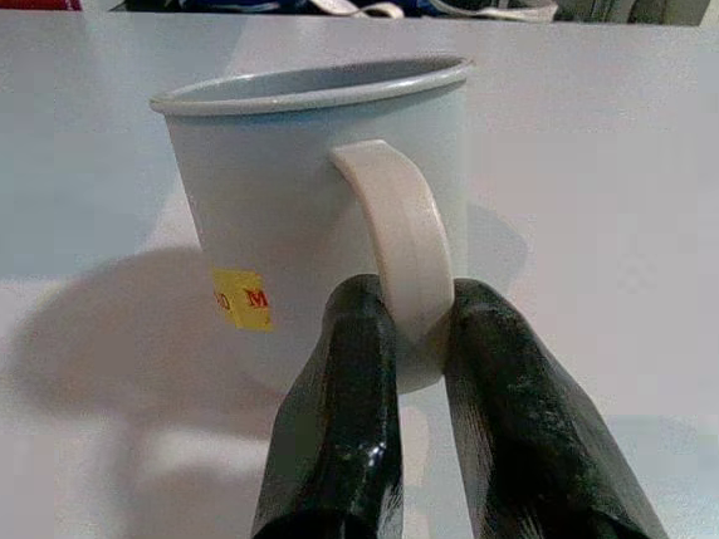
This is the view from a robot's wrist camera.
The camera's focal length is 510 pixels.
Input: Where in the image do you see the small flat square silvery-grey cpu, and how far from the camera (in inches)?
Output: Not in frame
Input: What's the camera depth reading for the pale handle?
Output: 3.2 inches
